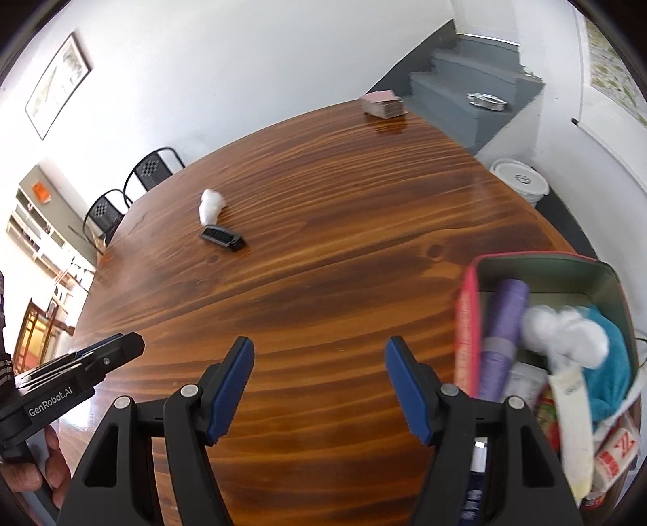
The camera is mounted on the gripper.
If I'm looking through this camera, how far away is the spot at pixel (400,217)? Answer in a sentence.
As far as I can tell, the spot at pixel (400,217) is 0.28m from the camera.

Between the spot at pixel (440,215) and the spot at pixel (167,173), which is further from where the shot was taken? Answer in a sentence.
Of the spot at pixel (167,173) and the spot at pixel (440,215), the camera is farther from the spot at pixel (167,173).

how far past the spot at pixel (392,475) is the spot at pixel (142,125), depth-wise
Answer in a sentence.
Behind the spot at pixel (392,475), at a greater camera distance, sits the spot at pixel (142,125), by 1.28m.

